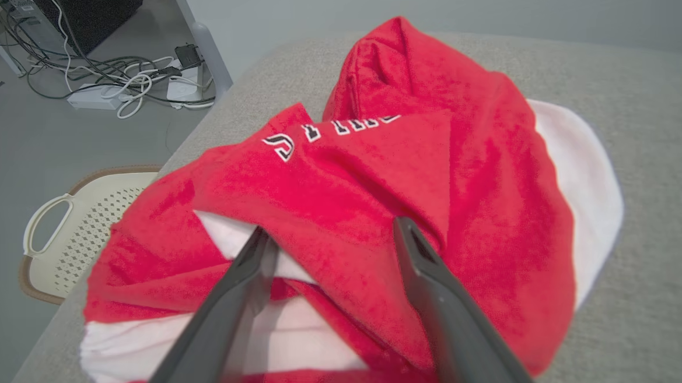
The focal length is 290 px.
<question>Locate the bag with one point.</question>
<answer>Can't see any bag.</answer>
